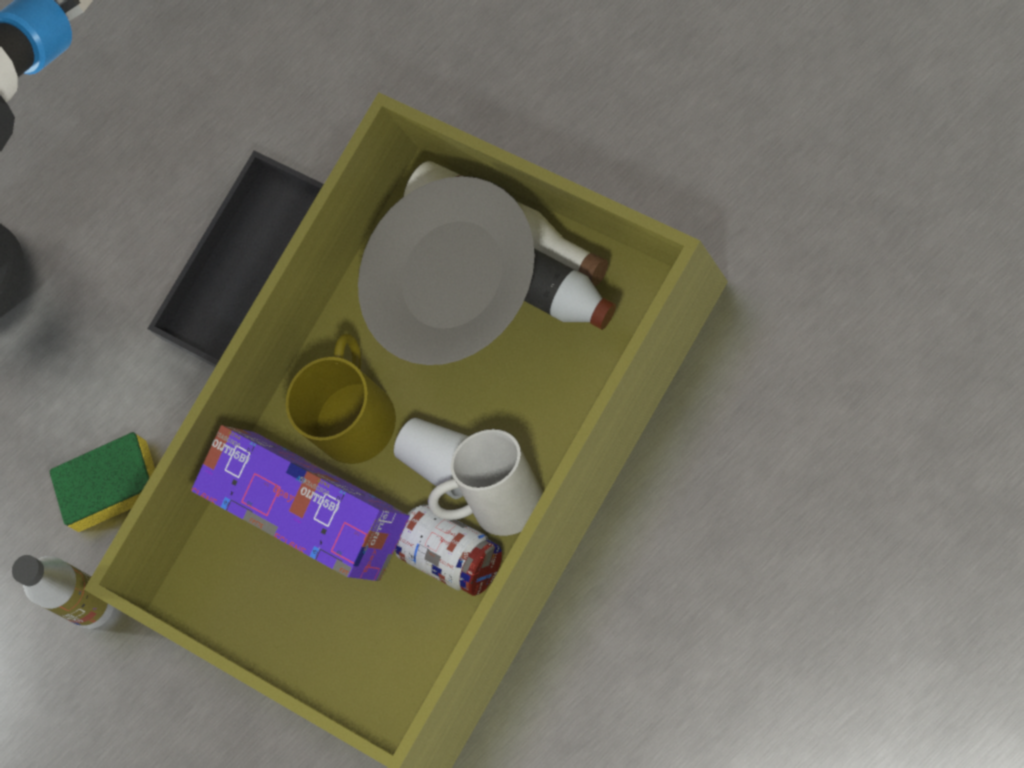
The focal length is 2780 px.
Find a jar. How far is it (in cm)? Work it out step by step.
Location: (449, 551)
Opposite edges: (405, 527), (495, 575)
Span in pixels = √((495 − 405)² + (575 − 527)²) = 102 px
True span ≈ 10.3 cm
Depth = focal length × true span ÷ span in pixels = 2780 × 10.3 ÷ 102 = 280.7 cm
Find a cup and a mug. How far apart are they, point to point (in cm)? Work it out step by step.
Cup: pixel (429, 451), depth ≈ 283.4 cm
Mug: pixel (341, 407), depth ≈ 294.3 cm
Difference across the image ≈ 10.6 cm
Depth difference = 294.3 − 283.4 = 10.9 cm
Distance = √(difference across the image² + depth difference²) = √(10.6² + 10.9²) = 15.2 cm
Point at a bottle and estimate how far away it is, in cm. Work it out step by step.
Location: (566, 293)
Opposite edges: (532, 276), (611, 318)
Span in pixels = √((611 − 532)² + (318 − 276)²) = 89 px
True span ≈ 9.1 cm
Depth = focal length × true span ÷ span in pixels = 2780 × 9.1 ÷ 89 = 284.2 cm
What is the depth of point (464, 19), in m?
3.052
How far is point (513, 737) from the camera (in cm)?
278.0
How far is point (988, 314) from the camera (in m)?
2.766
